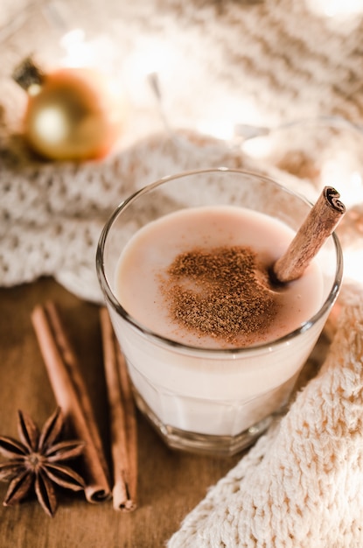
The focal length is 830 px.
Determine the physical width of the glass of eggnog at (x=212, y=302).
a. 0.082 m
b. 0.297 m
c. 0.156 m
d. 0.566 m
a
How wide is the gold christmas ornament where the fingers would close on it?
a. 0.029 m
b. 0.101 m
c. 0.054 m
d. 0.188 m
c
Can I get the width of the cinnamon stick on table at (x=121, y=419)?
0.010 m
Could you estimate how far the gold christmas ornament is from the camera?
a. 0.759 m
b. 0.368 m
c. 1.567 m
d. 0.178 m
b
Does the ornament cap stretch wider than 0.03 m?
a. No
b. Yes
a
